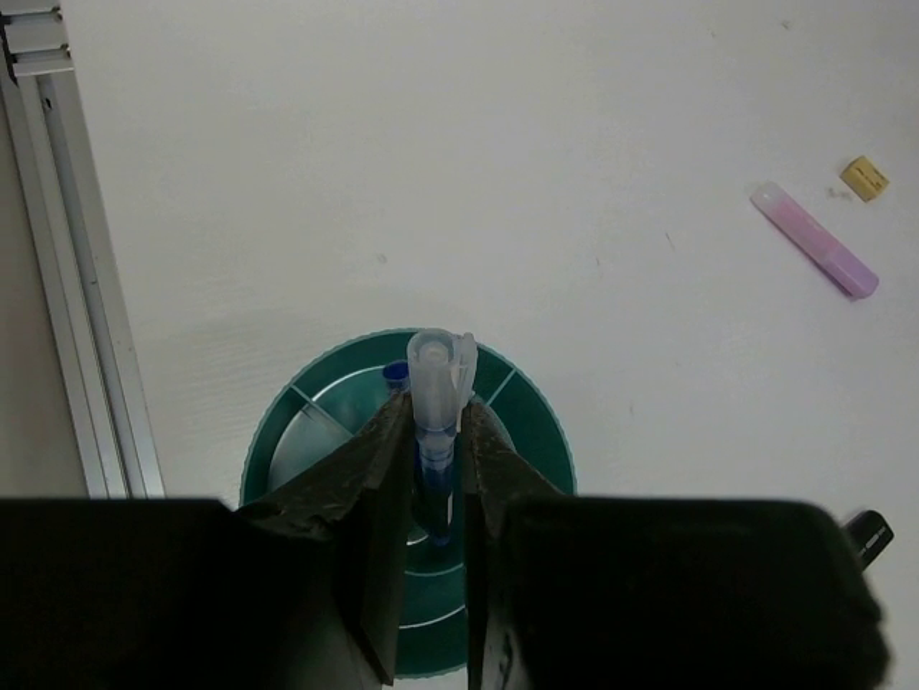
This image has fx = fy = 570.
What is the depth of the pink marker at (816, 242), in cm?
43.7
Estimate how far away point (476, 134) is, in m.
0.41
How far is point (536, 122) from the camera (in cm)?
42.1
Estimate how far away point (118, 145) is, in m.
0.35
